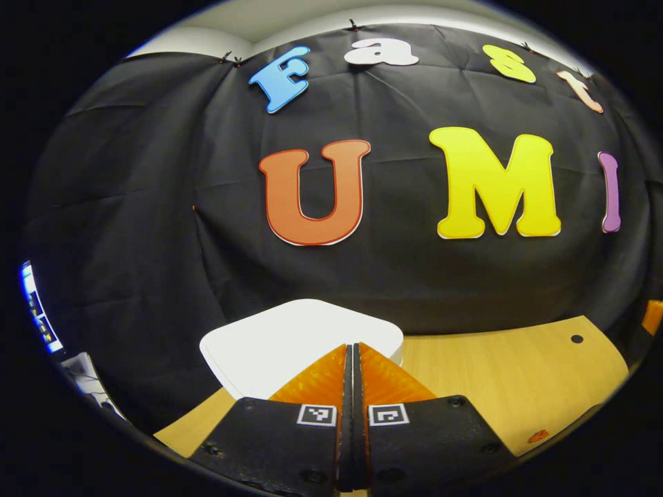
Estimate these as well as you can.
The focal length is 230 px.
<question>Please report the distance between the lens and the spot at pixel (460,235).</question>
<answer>40.3 centimetres</answer>
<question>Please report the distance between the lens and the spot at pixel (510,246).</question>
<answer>37.0 centimetres</answer>
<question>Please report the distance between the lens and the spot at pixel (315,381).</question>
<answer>9.7 centimetres</answer>
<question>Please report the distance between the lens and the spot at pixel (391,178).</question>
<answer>44.1 centimetres</answer>
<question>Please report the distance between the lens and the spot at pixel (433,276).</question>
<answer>44.3 centimetres</answer>
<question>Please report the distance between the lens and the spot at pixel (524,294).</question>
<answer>38.2 centimetres</answer>
